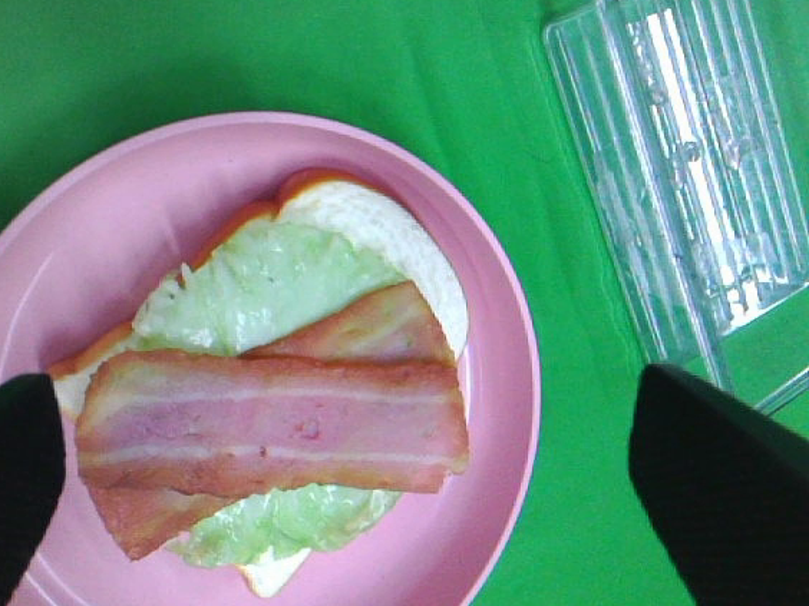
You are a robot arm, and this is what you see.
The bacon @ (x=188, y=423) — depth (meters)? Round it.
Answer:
I'd estimate 0.23 meters.
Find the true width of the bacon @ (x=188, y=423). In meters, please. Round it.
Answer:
About 0.04 meters across.
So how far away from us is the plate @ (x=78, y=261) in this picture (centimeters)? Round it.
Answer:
Estimated at 23 centimeters.
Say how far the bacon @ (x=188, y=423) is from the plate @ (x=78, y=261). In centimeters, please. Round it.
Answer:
Looks like 6 centimeters.
